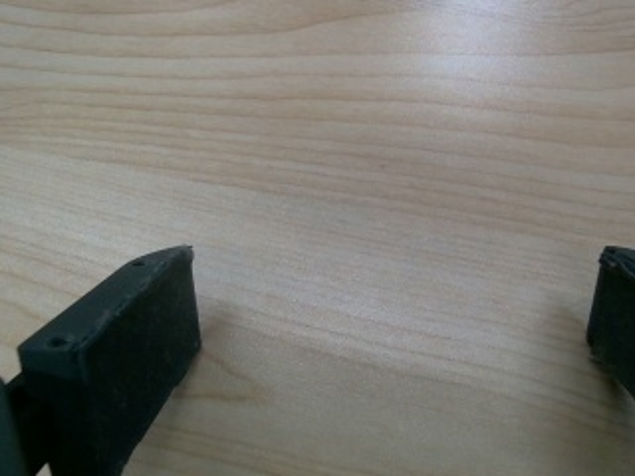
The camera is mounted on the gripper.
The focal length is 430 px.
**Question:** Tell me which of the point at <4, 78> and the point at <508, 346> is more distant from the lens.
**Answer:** The point at <4, 78>

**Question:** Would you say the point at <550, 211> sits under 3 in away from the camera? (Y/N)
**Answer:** N

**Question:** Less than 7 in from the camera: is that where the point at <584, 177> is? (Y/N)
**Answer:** Y

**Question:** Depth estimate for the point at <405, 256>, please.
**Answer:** 4.8 in

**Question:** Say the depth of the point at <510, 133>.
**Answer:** 5.3 in

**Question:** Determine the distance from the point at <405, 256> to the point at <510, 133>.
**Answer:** 2.2 in

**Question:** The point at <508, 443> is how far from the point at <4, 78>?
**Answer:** 8.1 in

